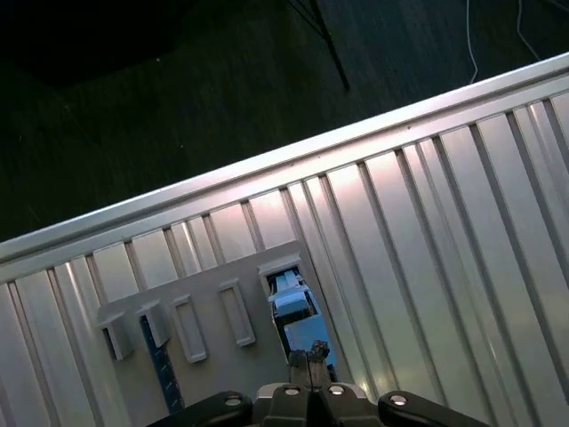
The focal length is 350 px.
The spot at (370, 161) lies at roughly 0.343 m from the camera.
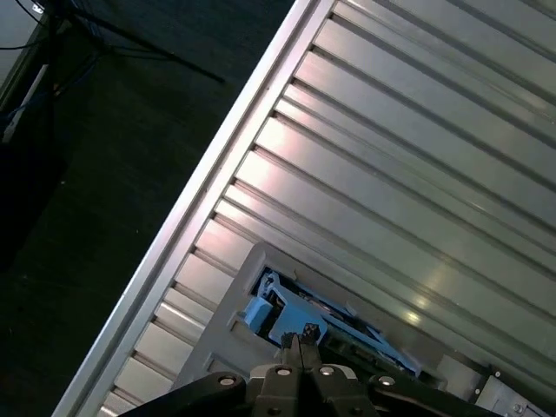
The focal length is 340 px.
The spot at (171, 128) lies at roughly 1.169 m from the camera.
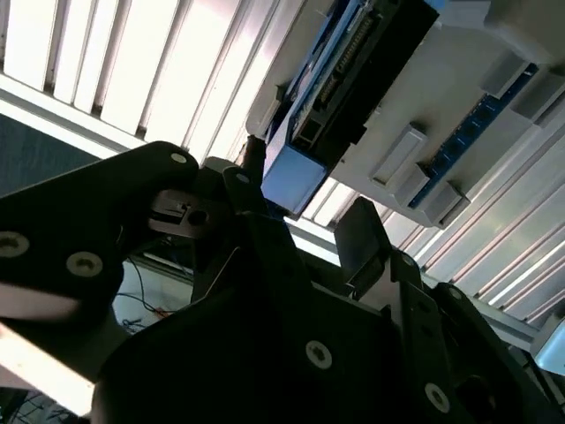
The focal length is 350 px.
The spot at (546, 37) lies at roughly 0.130 m from the camera.
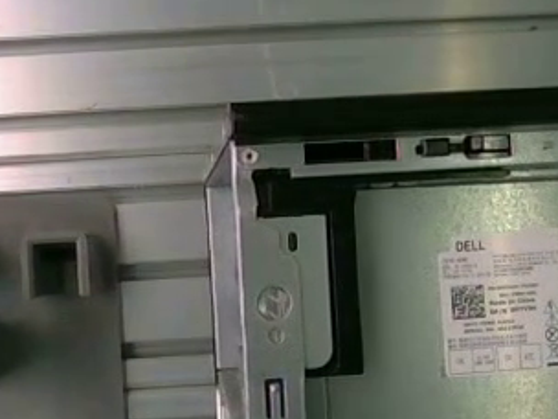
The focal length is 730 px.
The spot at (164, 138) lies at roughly 0.371 m from the camera.
